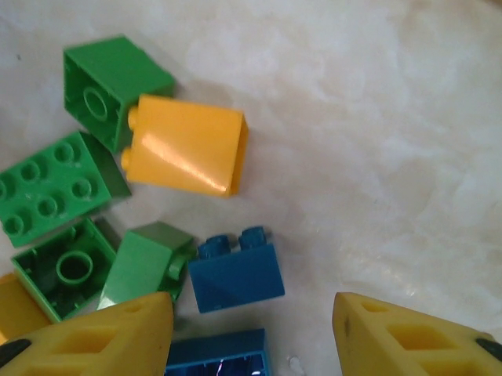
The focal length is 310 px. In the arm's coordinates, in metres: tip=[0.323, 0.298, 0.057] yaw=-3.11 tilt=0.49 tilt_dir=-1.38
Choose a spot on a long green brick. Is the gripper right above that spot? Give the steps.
Long green brick: pixel (70, 178)
Spot straight below the gripper: (256, 290)
Offset right in the picture ≈ -0.077 m
Offset up in the picture ≈ 0.041 m
Picture right, in the arm's axes = (cos(yaw), sin(yaw)) = (cos(-3.11), sin(-3.11)) = (-1.000, -0.032)
Picture up, in the arm's axes = (-sin(yaw), cos(yaw)) = (0.032, -1.000)
Move = offset right × picture right + offset up × picture up = -0.077 × (-1.000, -0.032) + 0.041 × (0.032, -1.000) = (0.078, -0.039) m
New position = tip + move = (0.323, 0.298) + (0.078, -0.039) = (0.401, 0.259) m
Length of the move = √(0.078² + (-0.039)²) = 0.087 m
Lined up (within 0.02 m)? 0.087 ≥ 0.02, so no
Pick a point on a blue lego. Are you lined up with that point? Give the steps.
Blue lego: pixel (229, 278)
Spot straight below the gripper: (256, 290)
Offset right in the picture ≈ -0.010 m
Offset up in the picture ≈ 0.003 m
Picture right, in the arm's axes = (cos(yaw), sin(yaw)) = (cos(-3.11), sin(-3.11)) = (-1.000, -0.032)
Picture up, in the arm's axes = (-sin(yaw), cos(yaw)) = (0.032, -1.000)
Move = offset right × picture right + offset up × picture up = -0.010 × (-1.000, -0.032) + 0.003 × (0.032, -1.000) = (0.010, -0.003) m
New position = tip + move = (0.323, 0.298) + (0.010, -0.003) = (0.333, 0.295) m
Length of the move = √(0.010² + (-0.003)²) = 0.010 m
Lined up (within 0.02 m)? 0.010 < 0.02, so yes
